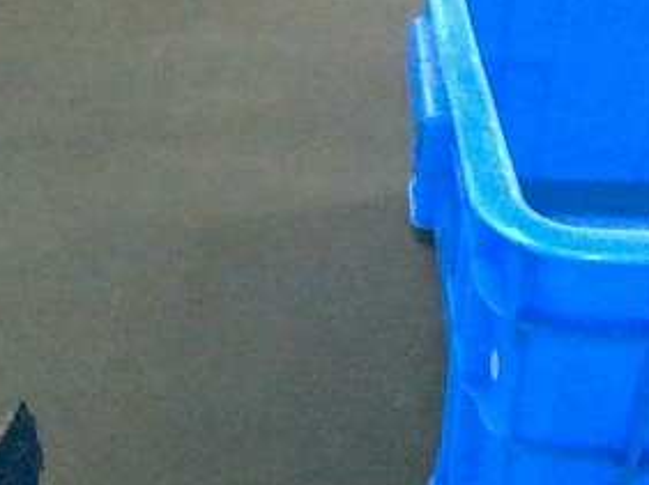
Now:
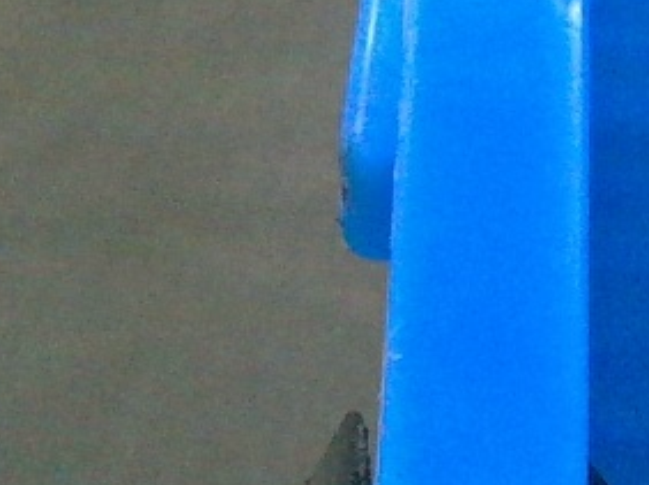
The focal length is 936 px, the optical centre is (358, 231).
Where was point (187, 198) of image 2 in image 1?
[131, 123]
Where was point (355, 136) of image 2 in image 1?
moved
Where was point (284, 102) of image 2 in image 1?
[208, 54]
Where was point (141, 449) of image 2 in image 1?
[128, 293]
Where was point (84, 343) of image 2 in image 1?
[53, 227]
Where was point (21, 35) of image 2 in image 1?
out of view
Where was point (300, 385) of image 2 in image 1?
[269, 240]
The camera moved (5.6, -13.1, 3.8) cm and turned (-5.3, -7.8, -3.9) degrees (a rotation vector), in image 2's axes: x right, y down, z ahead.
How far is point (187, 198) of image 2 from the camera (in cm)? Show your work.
Match in image 1: (131, 123)
Lens distortion: small
Without the rotation = (131, 123) rotated by (5.3, 7.8, 3.9) degrees = (271, 27)
Disparity in y = 27 - 198 = -171 px
Pixels from centre = 27 - 231 = -204 px
Depth = (focal length * move down - pixels from centre * move ahead) / disparity = (936 * (-13.1) - (-204) * 3.8) / (-171) = (-12261.6 - (-775.2)) / (-171) = -11486.4 / (-171) = 67.2 cm
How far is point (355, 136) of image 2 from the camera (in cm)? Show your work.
Match in image 1: it moved, so can't triangulate
Estimated depth ~ 8.7 cm
